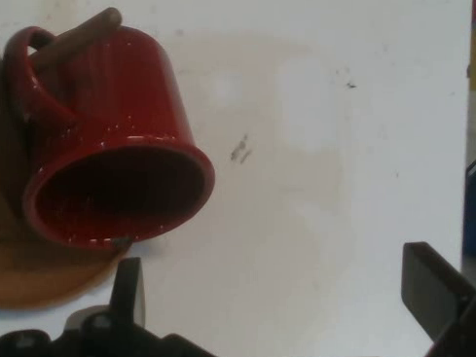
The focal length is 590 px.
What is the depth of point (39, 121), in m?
0.280
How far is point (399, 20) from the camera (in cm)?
48.1
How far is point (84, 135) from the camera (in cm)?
27.5
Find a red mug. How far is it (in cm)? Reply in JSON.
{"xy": [120, 174], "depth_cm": 36.3}
